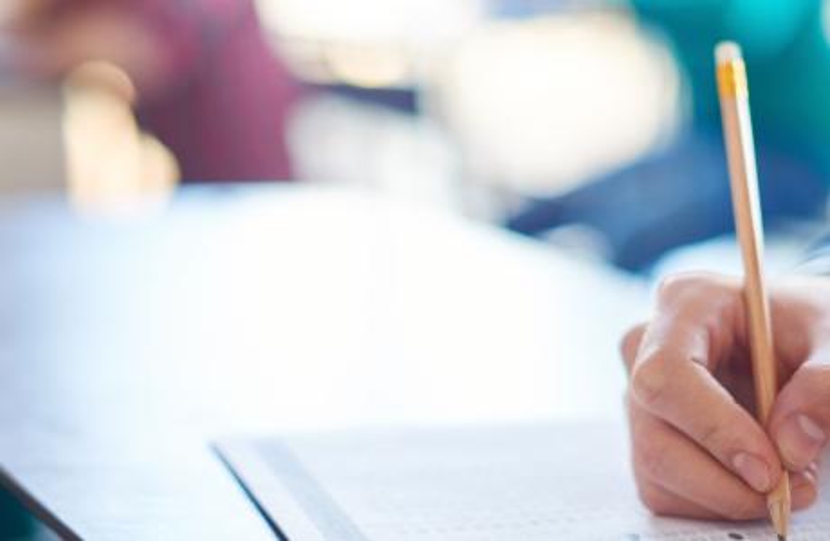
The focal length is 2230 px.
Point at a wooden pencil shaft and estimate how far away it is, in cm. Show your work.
Position in the image: (749, 253)
Endpoints: (728, 44), (782, 534)
Span in the image = √((782 − 728)² + (534 − 44)²) = 493 px
Physical span ≈ 17.5 cm
Depth = focal length × physical span ÷ span in the image = 2230 × 17.5 ÷ 493 = 79.2 cm
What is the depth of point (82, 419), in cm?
95.2
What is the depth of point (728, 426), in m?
0.757
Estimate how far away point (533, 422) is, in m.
0.952
